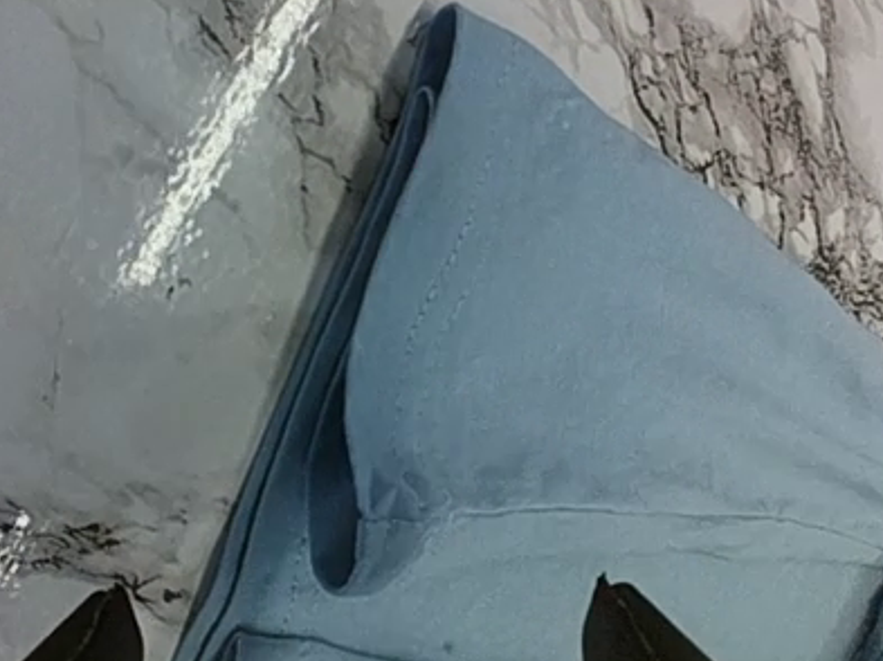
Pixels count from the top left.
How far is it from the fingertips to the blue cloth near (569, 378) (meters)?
0.098 metres

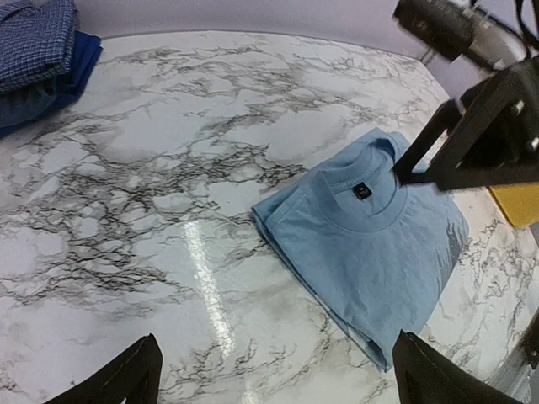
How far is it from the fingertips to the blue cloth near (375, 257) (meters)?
0.230 metres

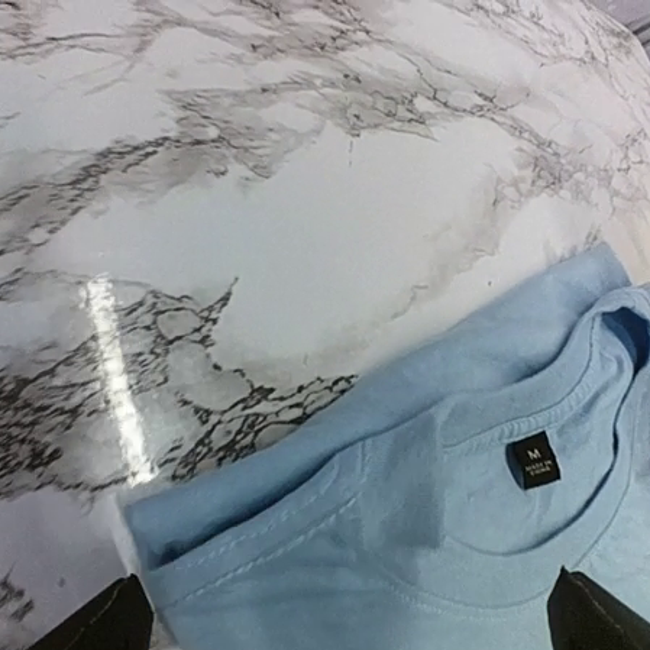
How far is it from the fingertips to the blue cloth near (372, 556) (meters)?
0.052 metres

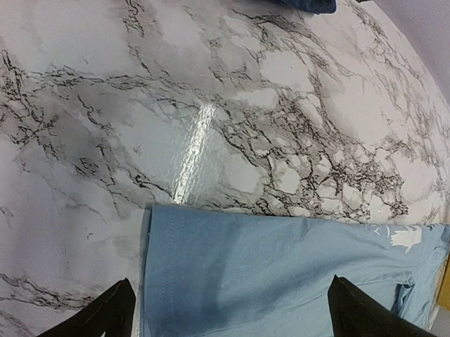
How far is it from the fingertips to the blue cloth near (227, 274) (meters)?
0.078 metres

